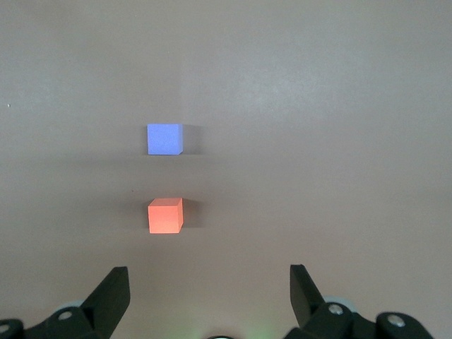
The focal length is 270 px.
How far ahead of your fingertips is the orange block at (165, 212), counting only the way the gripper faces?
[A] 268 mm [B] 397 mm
B
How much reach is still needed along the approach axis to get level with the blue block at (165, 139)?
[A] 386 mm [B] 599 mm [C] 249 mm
A
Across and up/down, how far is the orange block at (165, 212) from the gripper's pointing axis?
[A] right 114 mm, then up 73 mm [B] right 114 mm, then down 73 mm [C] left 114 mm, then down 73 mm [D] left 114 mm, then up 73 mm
C
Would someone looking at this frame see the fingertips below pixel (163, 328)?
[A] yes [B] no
B
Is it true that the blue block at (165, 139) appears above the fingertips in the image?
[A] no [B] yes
B
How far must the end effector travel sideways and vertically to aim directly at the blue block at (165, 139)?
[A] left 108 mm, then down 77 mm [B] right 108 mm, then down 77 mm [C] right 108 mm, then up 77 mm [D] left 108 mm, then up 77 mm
D
